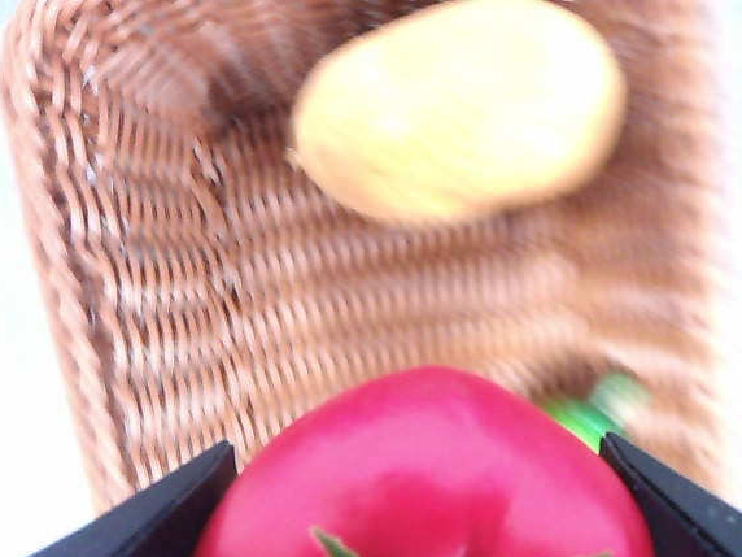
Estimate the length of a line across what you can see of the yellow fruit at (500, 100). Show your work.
Physical size ≈ 9.9 cm
Edges: (291, 159), (618, 67)
Apparent size = √((618 - 291)² + (159 - 67)²) = 340 px
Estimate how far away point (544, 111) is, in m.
0.160
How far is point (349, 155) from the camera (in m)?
0.164
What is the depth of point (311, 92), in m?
0.166
